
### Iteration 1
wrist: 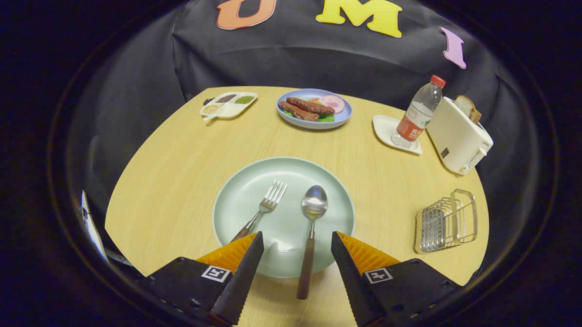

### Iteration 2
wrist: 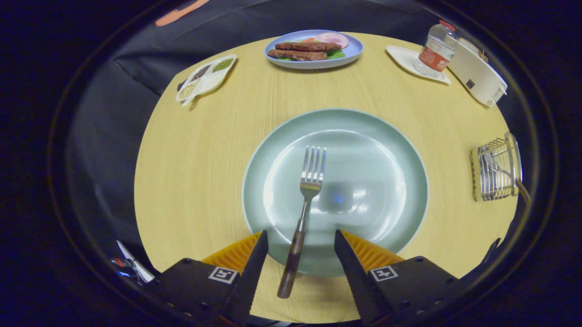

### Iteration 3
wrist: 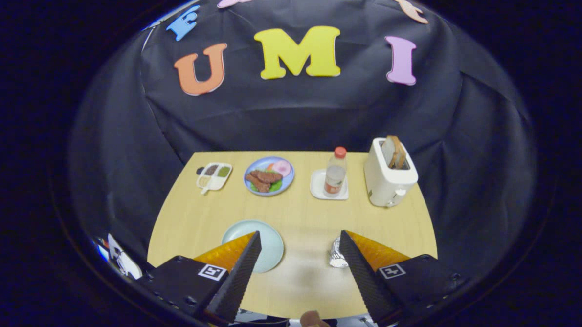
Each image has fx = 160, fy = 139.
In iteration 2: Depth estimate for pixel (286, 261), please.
About 137 mm from the camera.
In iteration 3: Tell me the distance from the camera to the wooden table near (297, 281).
Somewhere near 315 mm.
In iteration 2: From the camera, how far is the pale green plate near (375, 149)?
The pale green plate near (375, 149) sits about 172 mm away.
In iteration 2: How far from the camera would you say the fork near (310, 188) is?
Depth: 177 mm.
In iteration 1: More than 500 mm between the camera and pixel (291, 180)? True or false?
False
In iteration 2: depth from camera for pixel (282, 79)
I'd say 252 mm.
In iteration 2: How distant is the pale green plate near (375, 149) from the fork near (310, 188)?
I get 96 mm.
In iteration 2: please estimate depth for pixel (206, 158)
It's about 232 mm away.
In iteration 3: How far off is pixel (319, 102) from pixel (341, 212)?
Just about 536 mm.
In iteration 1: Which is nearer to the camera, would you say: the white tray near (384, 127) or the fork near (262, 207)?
Pretty sure it's the fork.
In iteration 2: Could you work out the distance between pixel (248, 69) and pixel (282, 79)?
Around 113 mm, point to point.
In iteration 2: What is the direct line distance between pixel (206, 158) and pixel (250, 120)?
It comes to 100 mm.
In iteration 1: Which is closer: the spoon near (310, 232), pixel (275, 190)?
That's the spoon near (310, 232).
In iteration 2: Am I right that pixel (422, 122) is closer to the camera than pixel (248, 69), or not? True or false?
True
